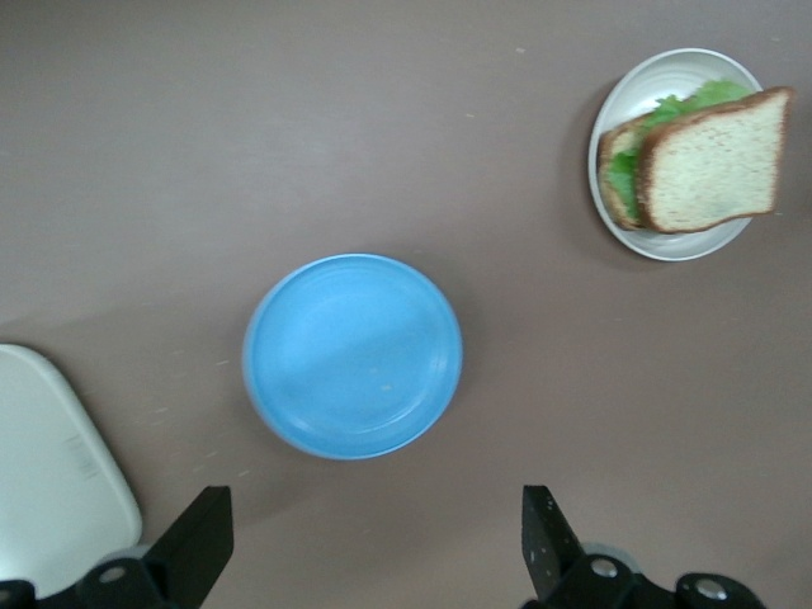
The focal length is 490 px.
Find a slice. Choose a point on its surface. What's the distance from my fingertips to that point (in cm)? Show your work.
Where the fingertips would meet: pixel (379, 495), depth: about 16.4 cm
Slice: pixel (708, 164), depth: about 43.7 cm
Forward = object depth - fingertip depth = 43.7 - 16.4 = 27.3 cm
Right of the fingertips: about 27.8 cm
Down from the fingertips: about -19.3 cm
Total distance = sqrt(forward^2 + right^2 + down^2) = sqrt(27.3^2 + 27.8^2 + (-19.3)^2) = 43.5 cm
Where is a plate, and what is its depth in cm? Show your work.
Location: (353, 348)
Edges: (244, 356), (461, 356)
Size in the image = 461 - 244 = 217 px
Physical size: about 20.1 cm
Depth = focal length * physical size / size in the image = 490 * 20.1 / 217 = 45.4 cm
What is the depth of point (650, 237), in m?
0.501
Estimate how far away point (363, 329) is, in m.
0.473
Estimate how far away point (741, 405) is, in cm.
57.5
